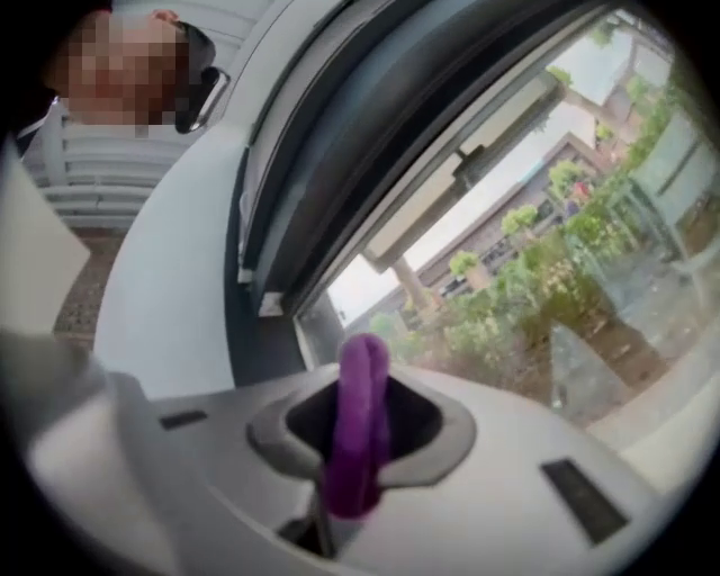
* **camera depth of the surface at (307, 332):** 0.294 metres
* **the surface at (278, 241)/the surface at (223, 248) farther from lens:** the surface at (223, 248)
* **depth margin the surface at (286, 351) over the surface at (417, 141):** 0.147 metres
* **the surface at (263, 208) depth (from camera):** 0.172 metres
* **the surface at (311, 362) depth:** 0.265 metres
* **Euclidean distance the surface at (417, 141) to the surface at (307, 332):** 0.311 metres
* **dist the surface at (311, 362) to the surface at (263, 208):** 0.242 metres
